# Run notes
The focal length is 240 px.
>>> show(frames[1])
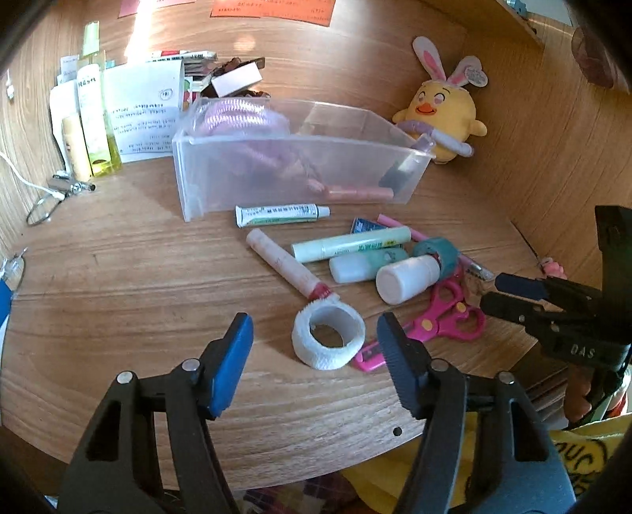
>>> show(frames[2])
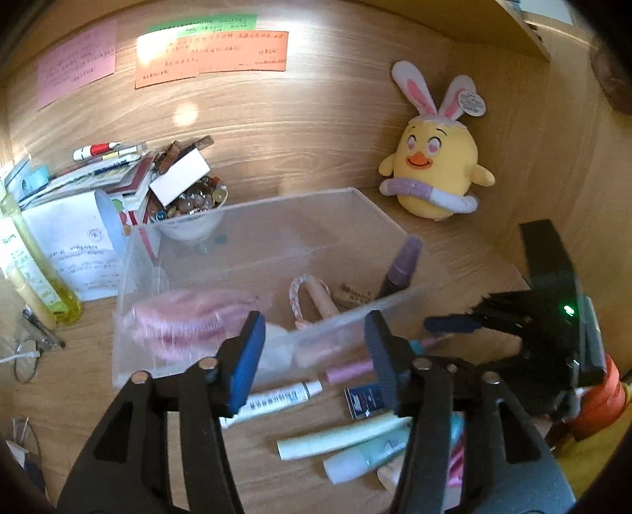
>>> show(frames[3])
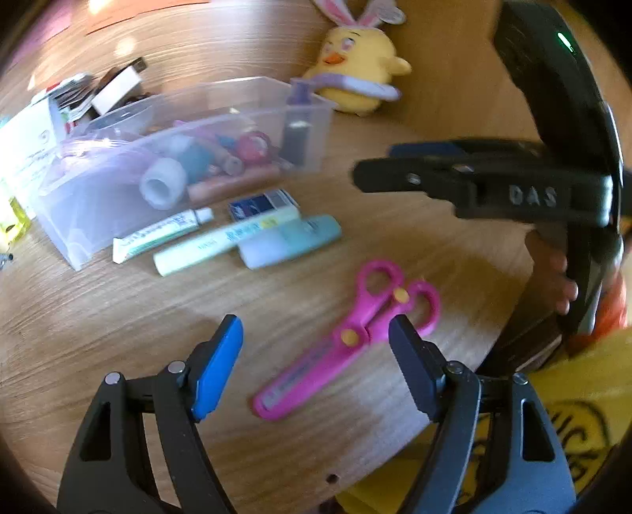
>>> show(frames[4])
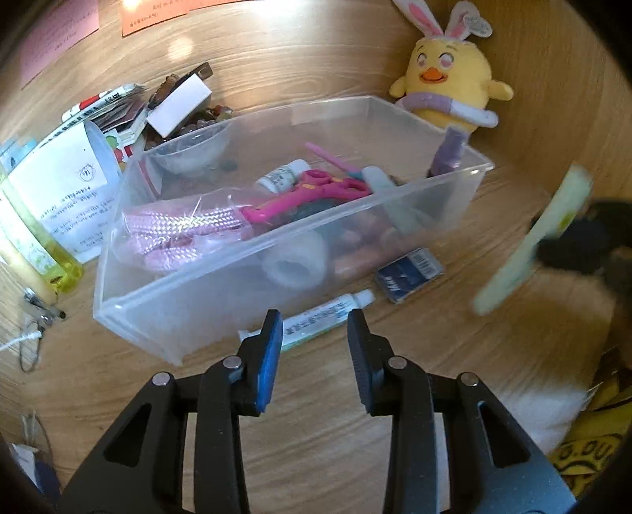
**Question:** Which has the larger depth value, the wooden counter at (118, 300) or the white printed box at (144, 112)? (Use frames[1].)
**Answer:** The white printed box

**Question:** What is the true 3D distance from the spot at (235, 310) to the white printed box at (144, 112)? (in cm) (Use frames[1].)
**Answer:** 27.8 centimeters

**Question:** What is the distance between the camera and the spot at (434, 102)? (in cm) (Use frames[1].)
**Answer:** 34.4 centimeters

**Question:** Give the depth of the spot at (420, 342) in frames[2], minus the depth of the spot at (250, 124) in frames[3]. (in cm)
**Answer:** 6.5 centimeters

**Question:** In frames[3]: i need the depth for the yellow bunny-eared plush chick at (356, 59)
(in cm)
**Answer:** 28.2 centimeters

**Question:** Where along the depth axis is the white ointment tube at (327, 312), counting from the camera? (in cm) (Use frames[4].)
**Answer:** 14.0 centimeters

